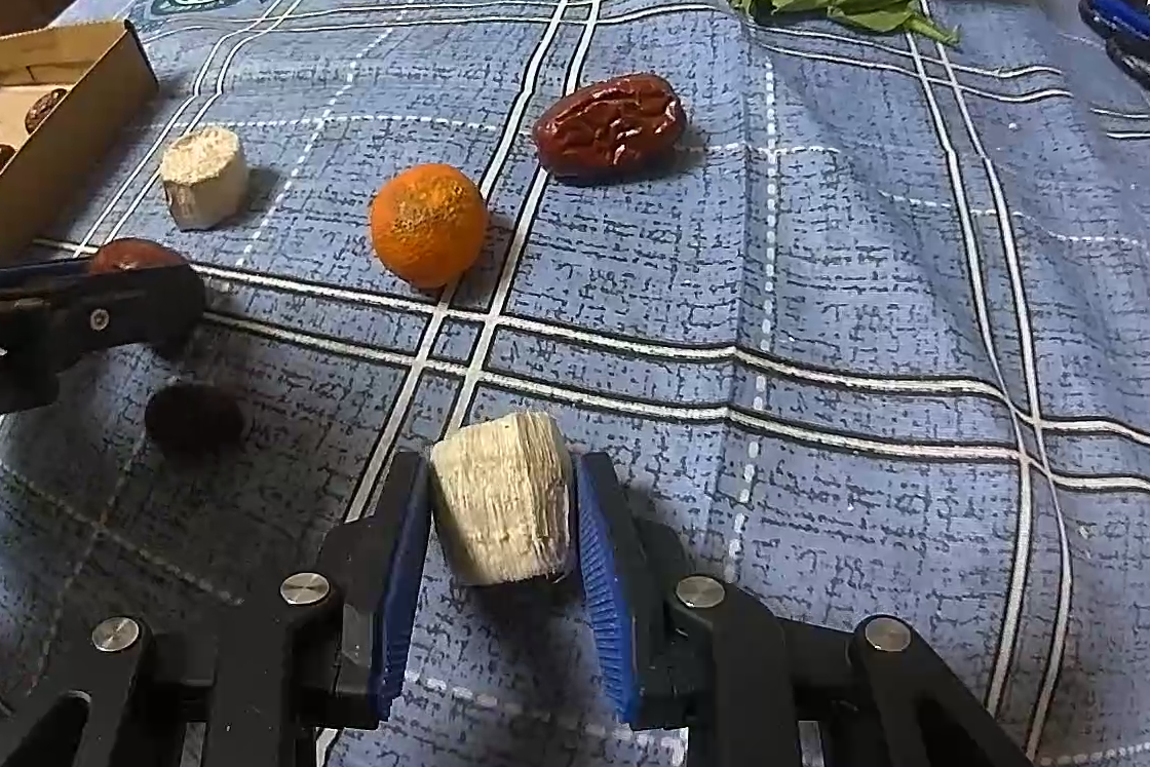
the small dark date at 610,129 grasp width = 27 mm.
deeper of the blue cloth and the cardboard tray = The cardboard tray.
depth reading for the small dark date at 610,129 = 167 mm.
